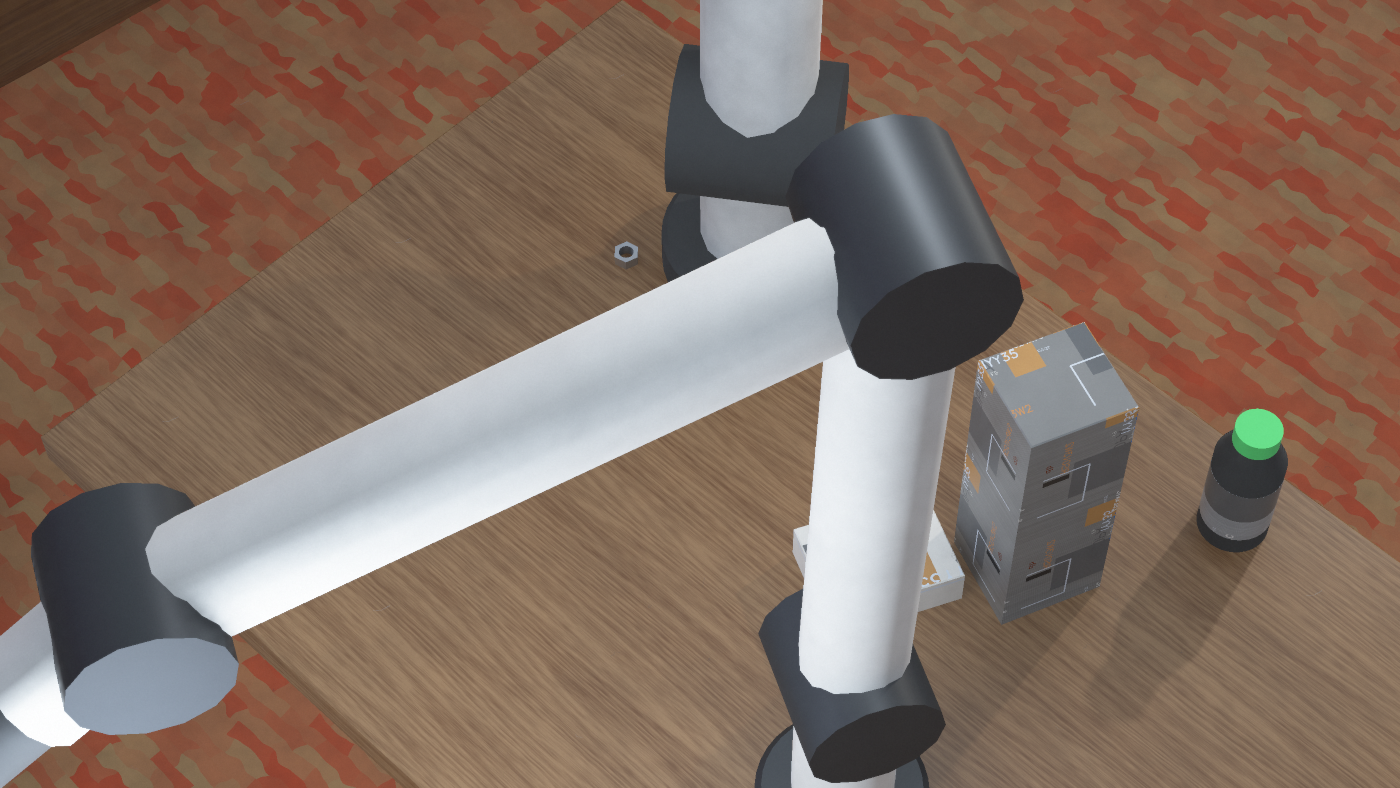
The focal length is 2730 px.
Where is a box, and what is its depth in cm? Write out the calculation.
Position in the image: (1043, 471)
Endpoints: (965, 463), (1121, 483)
Apparent span = √((1121 − 965)² + (483 − 463)²) = 157 px
Actual span ≈ 9.7 cm
Depth = focal length × actual span ÷ apparent span = 2730 × 9.7 ÷ 157 = 168.7 cm
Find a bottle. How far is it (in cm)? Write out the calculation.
Position in the image: (1243, 483)
Endpoints: (1209, 469), (1280, 490)
Apparent span = √((1280 − 1209)² + (490 − 469)²) = 74 px
Actual span ≈ 4.6 cm
Depth = focal length × actual span ÷ apparent span = 2730 × 4.6 ÷ 74 = 169.7 cm
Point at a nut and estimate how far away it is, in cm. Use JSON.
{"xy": [626, 250], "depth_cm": 191.3}
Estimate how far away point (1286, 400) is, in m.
2.730
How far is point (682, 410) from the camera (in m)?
1.211
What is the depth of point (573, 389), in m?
1.205
